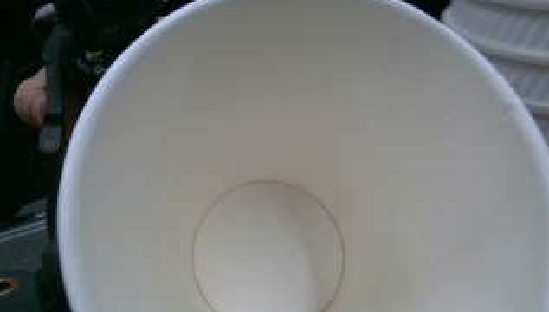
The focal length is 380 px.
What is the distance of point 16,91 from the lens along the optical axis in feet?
0.841

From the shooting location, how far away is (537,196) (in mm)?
64

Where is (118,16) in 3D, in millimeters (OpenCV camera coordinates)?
(-82, -73, 196)

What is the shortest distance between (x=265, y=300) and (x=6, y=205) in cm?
33.4

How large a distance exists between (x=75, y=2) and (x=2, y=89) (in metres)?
0.131

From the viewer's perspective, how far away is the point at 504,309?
64 millimetres

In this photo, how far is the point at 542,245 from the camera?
0.203 ft

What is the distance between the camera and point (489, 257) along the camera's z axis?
0.069 m

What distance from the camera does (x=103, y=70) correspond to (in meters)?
0.206

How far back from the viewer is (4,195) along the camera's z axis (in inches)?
12.35

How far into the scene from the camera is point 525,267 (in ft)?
0.207

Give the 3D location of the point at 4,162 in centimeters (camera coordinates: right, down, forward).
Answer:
(-21.4, 0.5, 28.7)

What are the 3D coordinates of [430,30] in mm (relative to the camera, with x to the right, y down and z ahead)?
(30, -24, 75)

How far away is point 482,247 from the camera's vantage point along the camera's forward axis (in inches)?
2.78

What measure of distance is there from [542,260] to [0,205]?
395 mm
